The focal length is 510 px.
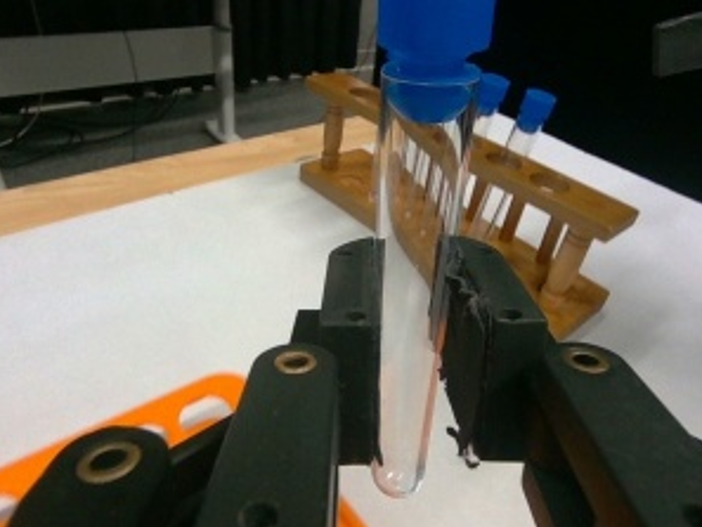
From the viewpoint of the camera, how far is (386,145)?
0.068m

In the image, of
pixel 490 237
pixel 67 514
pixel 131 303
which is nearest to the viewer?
pixel 67 514

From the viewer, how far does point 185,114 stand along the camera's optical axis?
2.060m

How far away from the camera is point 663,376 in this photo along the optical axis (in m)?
0.287

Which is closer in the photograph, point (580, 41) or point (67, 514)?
point (67, 514)

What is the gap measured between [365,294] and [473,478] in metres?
0.174

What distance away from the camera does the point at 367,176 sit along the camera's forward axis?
414 mm

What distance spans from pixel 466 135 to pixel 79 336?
0.262 metres

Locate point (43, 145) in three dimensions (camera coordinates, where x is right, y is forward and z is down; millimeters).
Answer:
(-1027, 1729, -395)

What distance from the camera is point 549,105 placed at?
269 millimetres

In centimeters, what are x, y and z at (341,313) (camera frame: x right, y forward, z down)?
(-0.1, 8.1, 0.8)

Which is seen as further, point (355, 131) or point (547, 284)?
point (355, 131)

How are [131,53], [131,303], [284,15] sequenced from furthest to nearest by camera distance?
[284,15]
[131,53]
[131,303]

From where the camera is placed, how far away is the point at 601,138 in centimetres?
101.4

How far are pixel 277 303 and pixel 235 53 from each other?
2193 millimetres

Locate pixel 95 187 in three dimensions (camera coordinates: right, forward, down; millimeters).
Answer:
(-210, 425, -62)

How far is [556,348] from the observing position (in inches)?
2.92

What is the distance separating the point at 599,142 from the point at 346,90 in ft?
2.730

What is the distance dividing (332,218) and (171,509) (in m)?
0.331

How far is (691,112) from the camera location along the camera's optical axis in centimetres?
86.2

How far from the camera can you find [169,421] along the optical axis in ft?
0.584

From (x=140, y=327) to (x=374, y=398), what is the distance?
0.747 ft
